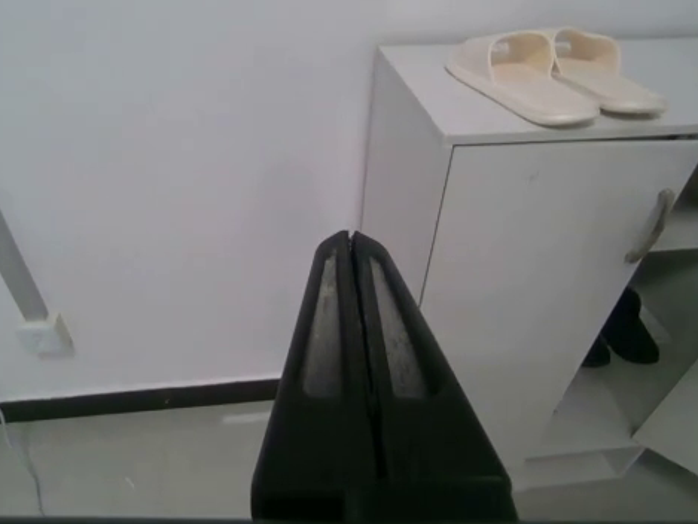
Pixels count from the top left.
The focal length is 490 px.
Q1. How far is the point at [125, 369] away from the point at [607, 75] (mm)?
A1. 1006 mm

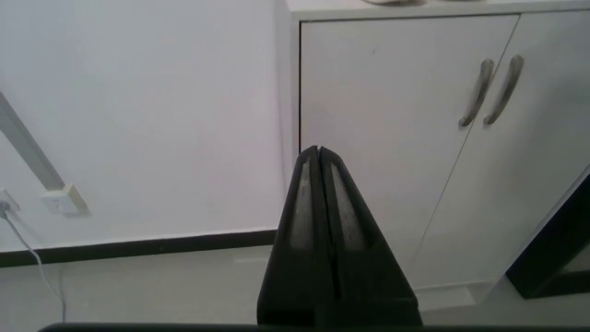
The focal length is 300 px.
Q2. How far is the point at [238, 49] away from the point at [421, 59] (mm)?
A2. 404 mm

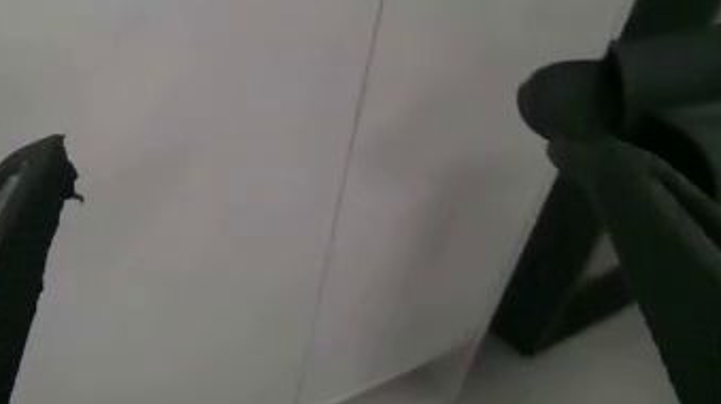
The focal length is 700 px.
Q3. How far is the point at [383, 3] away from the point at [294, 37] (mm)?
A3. 70 mm

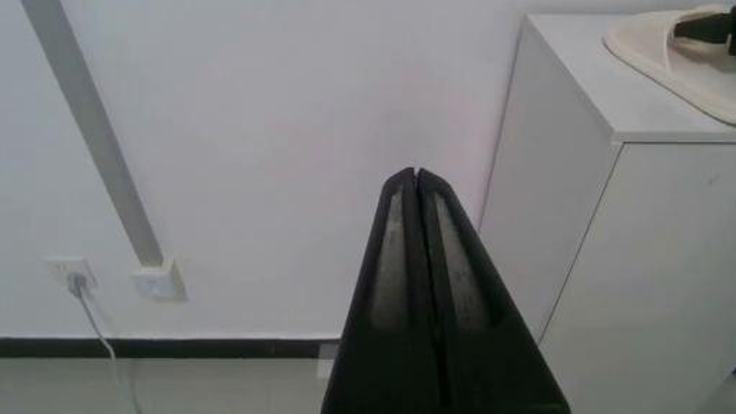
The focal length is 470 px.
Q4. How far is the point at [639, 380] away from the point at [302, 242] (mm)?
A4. 599 mm

